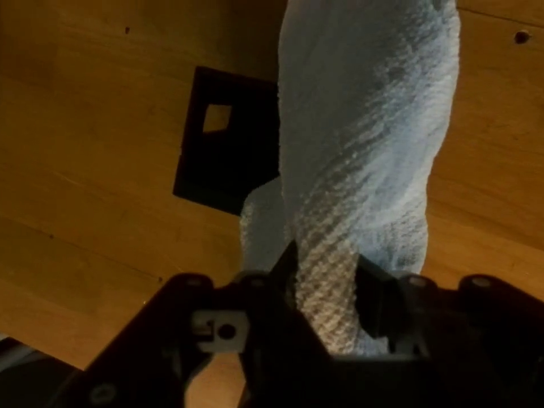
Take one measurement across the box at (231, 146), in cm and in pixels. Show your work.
True size ~ 12.5 cm
Edge pixels: (220, 210), (244, 76)
Size in pixels = sqrt((244 - 220)**2 + (210 - 76)**2) = 136 px
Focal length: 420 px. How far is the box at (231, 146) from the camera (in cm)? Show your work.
Distance from the camera = focal length * true size / size in pixels = 420 * 12.5 / 136 = 38.6 cm
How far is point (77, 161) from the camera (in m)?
0.433
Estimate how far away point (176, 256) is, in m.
0.425
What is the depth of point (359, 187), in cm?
14.7
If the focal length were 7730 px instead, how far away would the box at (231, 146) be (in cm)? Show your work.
Distance from the camera = focal length * true size / size in pixels = 7730 * 12.5 / 136 = 710.5 cm
